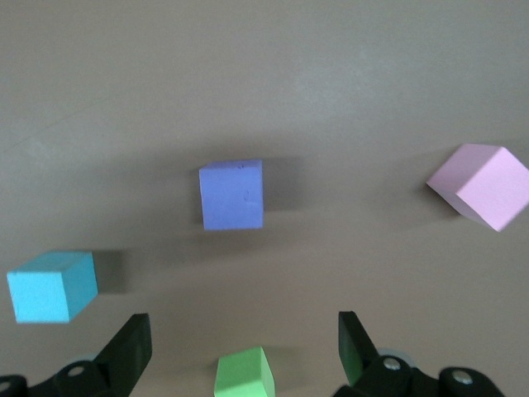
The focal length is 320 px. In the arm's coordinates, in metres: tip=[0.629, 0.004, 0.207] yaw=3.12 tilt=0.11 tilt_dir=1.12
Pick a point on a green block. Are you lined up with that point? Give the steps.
Green block: pixel (243, 371)
Spot straight below the gripper: (261, 226)
Offset right in the image: about -0.027 m
Offset up in the image: about -0.195 m
Image right, in the arm's axes = (cos(yaw), sin(yaw)) = (cos(3.12), sin(3.12)) = (-1.000, 0.022)
Image up, in the arm's axes = (-sin(yaw), cos(yaw)) = (-0.022, -1.000)
Move = offset right * image right + offset up * image up = -0.027 * (-1.000, 0.022) + (-0.195) * (-0.022, -1.000) = (0.031, 0.194) m
New position = tip + move = (0.629, 0.004) + (0.031, 0.194) = (0.660, 0.198) m
Length of the move = sqrt(0.031^2 + 0.194^2) = 0.196 m
Lined up (within 0.02 m)? 0.196 >= 0.02, so no
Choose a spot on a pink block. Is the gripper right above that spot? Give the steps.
Pink block: pixel (483, 181)
Spot straight below the gripper: (261, 226)
Offset right in the image: about 0.213 m
Offset up in the image: about 0.043 m
Image right, in the arm's axes = (cos(yaw), sin(yaw)) = (cos(3.12), sin(3.12)) = (-1.000, 0.022)
Image up, in the arm's axes = (-sin(yaw), cos(yaw)) = (-0.022, -1.000)
Move = offset right * image right + offset up * image up = 0.213 * (-1.000, 0.022) + 0.043 * (-0.022, -1.000) = (-0.214, -0.038) m
New position = tip + move = (0.629, 0.004) + (-0.214, -0.038) = (0.415, -0.034) m
Length of the move = sqrt((-0.214)^2 + (-0.038)^2) = 0.217 m
Lined up (within 0.02 m)? 0.217 >= 0.02, so no
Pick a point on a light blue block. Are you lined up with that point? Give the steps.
Light blue block: pixel (52, 287)
Spot straight below the gripper: (261, 226)
Offset right in the image: about -0.223 m
Offset up in the image: about -0.066 m
Image right, in the arm's axes = (cos(yaw), sin(yaw)) = (cos(3.12), sin(3.12)) = (-1.000, 0.022)
Image up, in the arm's axes = (-sin(yaw), cos(yaw)) = (-0.022, -1.000)
Move = offset right * image right + offset up * image up = -0.223 * (-1.000, 0.022) + (-0.066) * (-0.022, -1.000) = (0.224, 0.061) m
New position = tip + move = (0.629, 0.004) + (0.224, 0.061) = (0.853, 0.065) m
Length of the move = sqrt(0.224^2 + 0.061^2) = 0.232 m
Lined up (within 0.02 m)? 0.232 >= 0.02, so no
